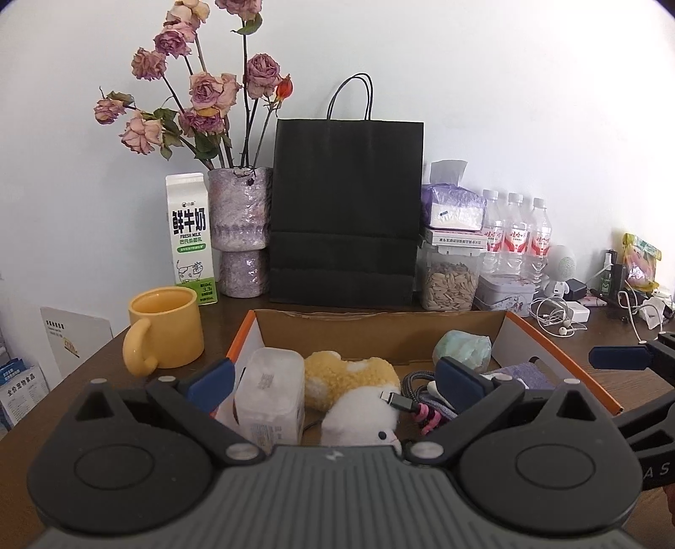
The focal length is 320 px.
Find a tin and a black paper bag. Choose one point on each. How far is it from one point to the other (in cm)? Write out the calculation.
Tin: pixel (504, 294), depth ≈ 50.7 cm
Black paper bag: pixel (346, 211), depth ≈ 51.5 cm
Gap across the image ≈ 31.6 cm
Depth gap = 51.5 - 50.7 = 0.8 cm
Straight-line distance = √(gap across the image² + depth gap²) = √(31.6² + 0.8²) = 31.6 cm
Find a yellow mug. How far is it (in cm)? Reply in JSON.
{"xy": [163, 327], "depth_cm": 32.2}
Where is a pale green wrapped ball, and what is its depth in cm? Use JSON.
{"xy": [462, 346], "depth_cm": 31.8}
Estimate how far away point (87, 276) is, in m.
0.71
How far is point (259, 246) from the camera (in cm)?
54.3
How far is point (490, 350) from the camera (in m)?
0.31
